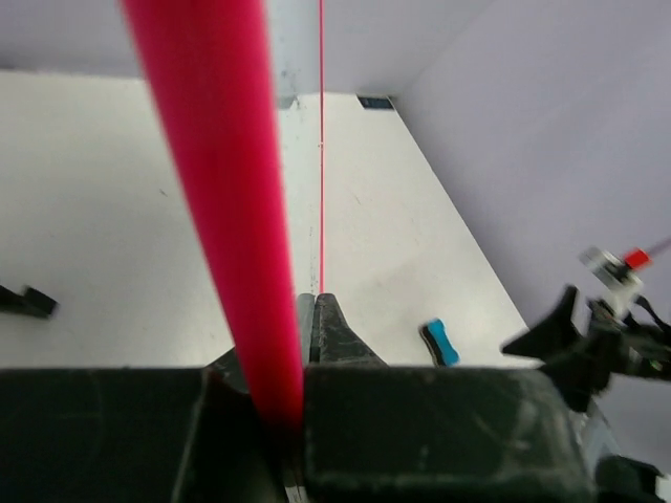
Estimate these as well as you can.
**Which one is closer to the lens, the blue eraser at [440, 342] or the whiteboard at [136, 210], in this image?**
the whiteboard

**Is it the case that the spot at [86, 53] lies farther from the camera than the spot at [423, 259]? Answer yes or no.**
no

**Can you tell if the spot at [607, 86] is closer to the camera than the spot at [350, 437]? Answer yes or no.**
no

